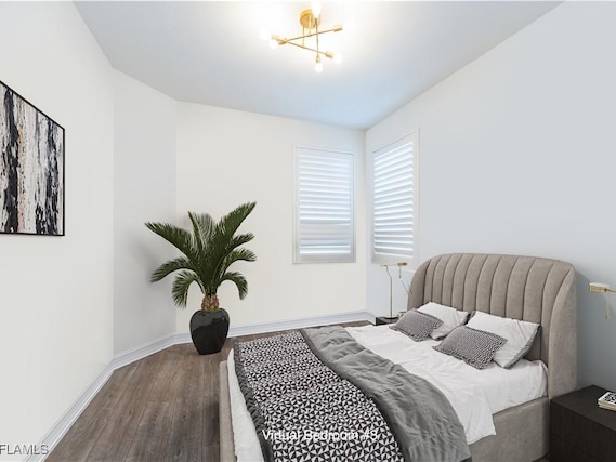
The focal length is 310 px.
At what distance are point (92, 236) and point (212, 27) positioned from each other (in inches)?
80.0

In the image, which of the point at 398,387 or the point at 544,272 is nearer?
the point at 398,387

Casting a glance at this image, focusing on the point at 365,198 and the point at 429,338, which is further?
the point at 365,198

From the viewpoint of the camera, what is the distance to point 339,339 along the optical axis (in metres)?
2.39

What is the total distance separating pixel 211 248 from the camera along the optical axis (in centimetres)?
354

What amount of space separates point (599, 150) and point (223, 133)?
12.6 feet

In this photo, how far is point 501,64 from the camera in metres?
2.63

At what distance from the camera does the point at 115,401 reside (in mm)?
2577

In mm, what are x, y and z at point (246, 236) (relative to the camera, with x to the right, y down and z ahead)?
(-726, 65, 3698)

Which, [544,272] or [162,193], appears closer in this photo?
[544,272]

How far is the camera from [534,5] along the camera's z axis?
219cm

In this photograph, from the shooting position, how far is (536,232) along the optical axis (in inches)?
93.4

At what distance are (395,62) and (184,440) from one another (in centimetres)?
353

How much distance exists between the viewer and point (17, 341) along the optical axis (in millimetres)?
1685

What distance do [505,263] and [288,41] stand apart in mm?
2423

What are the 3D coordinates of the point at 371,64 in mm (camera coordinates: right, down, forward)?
(623, -1616, 2979)

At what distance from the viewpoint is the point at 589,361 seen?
2024 millimetres

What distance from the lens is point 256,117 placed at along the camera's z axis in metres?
4.33

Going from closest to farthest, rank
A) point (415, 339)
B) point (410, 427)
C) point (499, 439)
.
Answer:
point (410, 427) → point (499, 439) → point (415, 339)

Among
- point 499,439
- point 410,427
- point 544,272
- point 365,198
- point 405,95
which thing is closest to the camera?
point 410,427

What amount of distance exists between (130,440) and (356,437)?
1.62m

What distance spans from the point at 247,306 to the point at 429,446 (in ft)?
10.3

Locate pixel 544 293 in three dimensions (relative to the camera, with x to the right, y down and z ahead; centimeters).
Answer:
(163, 43, 207)
